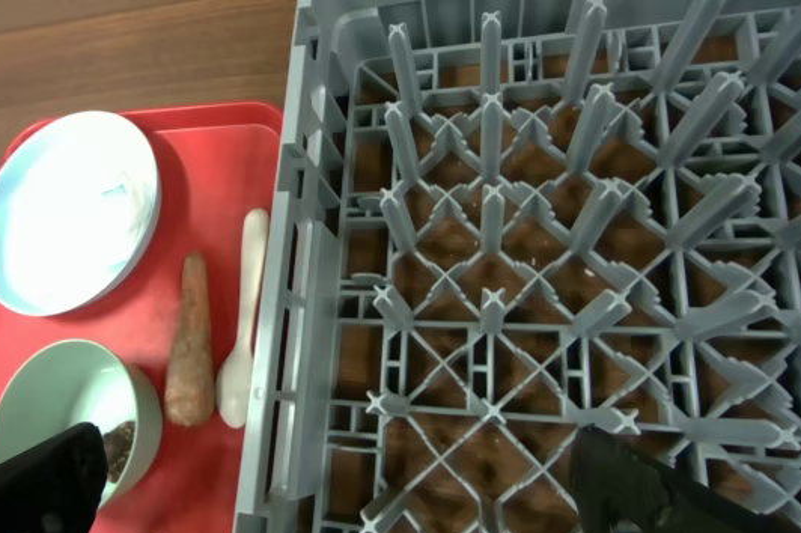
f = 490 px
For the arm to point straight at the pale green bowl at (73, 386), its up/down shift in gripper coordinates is 15.9 centimetres down.
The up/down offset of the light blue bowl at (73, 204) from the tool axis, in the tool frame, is 5.4 centimetres down.
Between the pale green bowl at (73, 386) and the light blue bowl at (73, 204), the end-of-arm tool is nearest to the pale green bowl.
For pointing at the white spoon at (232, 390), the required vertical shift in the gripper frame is down.
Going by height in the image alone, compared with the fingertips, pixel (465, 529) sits lower.
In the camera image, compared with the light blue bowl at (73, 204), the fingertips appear lower.
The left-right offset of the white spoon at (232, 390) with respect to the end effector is 7.2 centimetres left.
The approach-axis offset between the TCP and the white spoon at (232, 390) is 19.4 centimetres.
